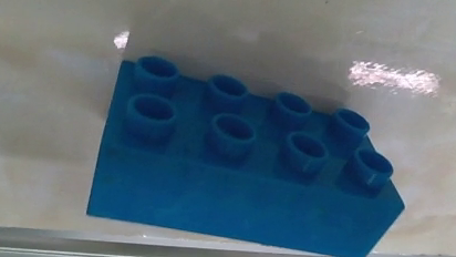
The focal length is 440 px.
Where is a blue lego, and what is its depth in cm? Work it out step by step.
Position in the image: (213, 157)
Edge pixels: (104, 132), (389, 180)
Size in the image = sqrt((389 - 104)^2 + (180 - 132)^2) = 289 px
Actual size: about 6.0 cm
Distance from the camera = focal length * actual size / size in the image = 440 * 6.0 / 289 = 9.1 cm
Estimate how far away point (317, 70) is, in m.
0.105
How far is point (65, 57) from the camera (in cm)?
9.8
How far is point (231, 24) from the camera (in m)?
0.096
